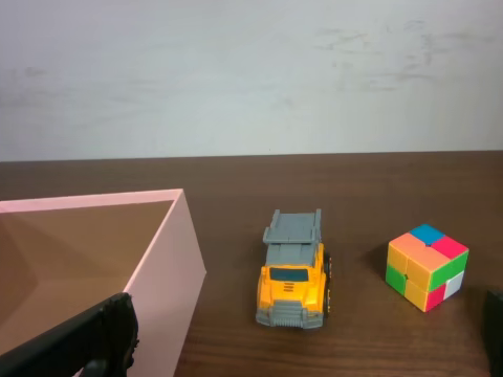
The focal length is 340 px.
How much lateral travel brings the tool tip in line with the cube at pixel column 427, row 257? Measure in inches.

right: 4.3

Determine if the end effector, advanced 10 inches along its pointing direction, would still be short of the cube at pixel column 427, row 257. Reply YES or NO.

NO

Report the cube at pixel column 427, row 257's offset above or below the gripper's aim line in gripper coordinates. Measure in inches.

down: 4.1

